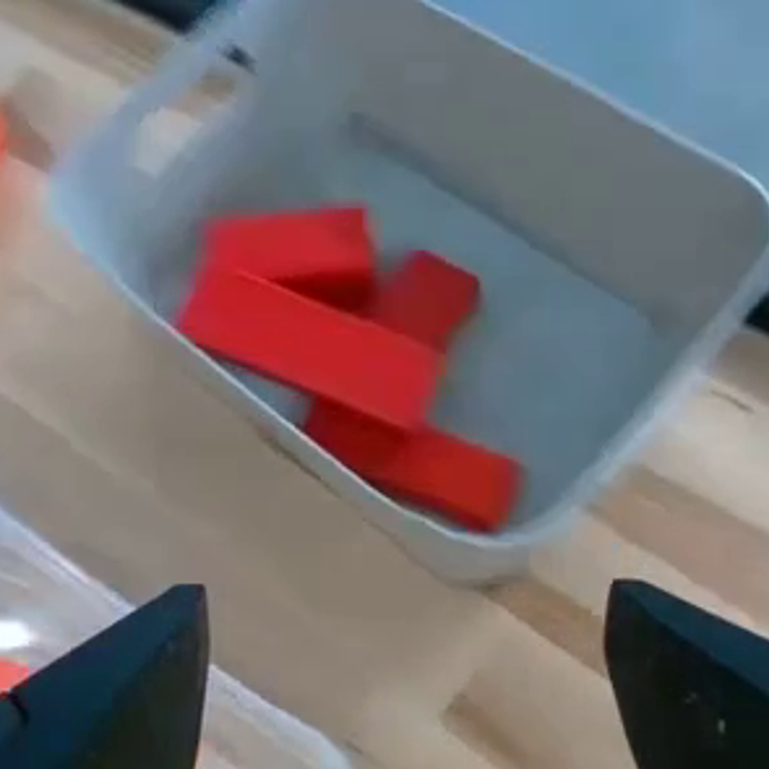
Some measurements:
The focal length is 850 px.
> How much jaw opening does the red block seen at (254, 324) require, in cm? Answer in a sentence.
A grasp on the red block seen at (254, 324) requires a jaw opening of about 3.1 cm.
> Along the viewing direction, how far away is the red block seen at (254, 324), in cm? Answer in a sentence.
The red block seen at (254, 324) lies at roughly 28.9 cm from the camera.
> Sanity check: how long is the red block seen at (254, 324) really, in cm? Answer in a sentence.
The span of the red block seen at (254, 324) along its longest direction is 9.1 cm.
